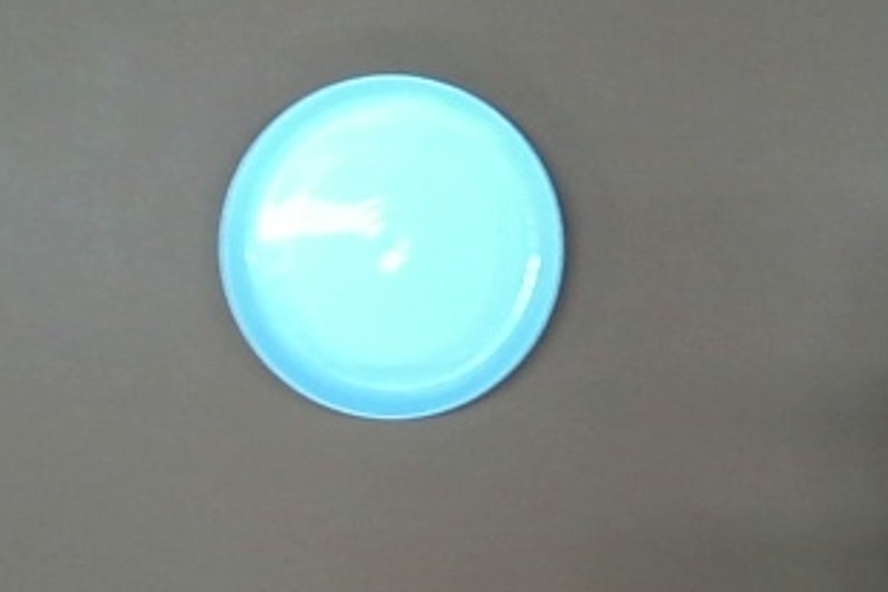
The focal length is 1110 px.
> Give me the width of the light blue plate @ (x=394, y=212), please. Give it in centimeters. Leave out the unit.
18.7
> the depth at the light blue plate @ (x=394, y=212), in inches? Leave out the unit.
23.9
